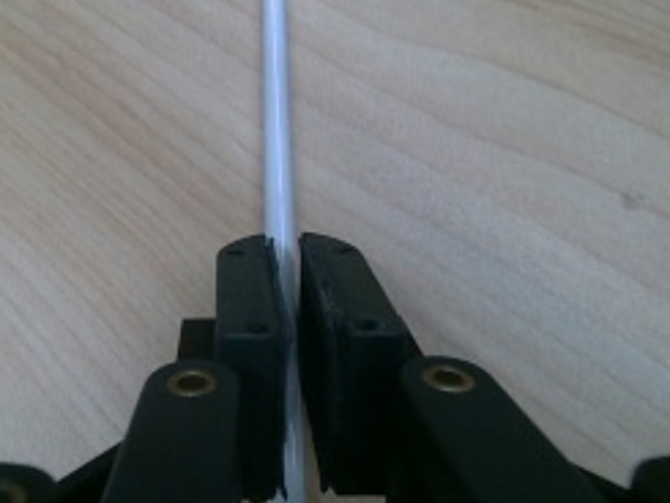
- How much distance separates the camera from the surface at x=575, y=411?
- 11.4 cm
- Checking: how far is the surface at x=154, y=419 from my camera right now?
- 6.2 cm
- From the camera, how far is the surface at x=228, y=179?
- 11.7 cm
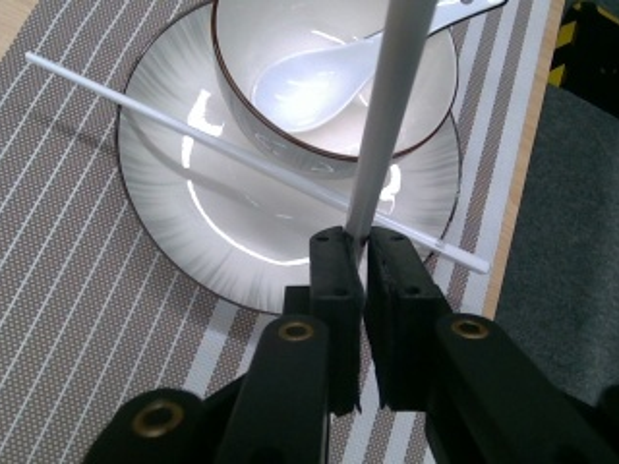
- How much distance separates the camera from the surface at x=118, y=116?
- 20.0 cm
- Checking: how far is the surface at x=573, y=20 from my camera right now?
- 122.5 cm
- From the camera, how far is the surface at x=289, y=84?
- 22.1 cm
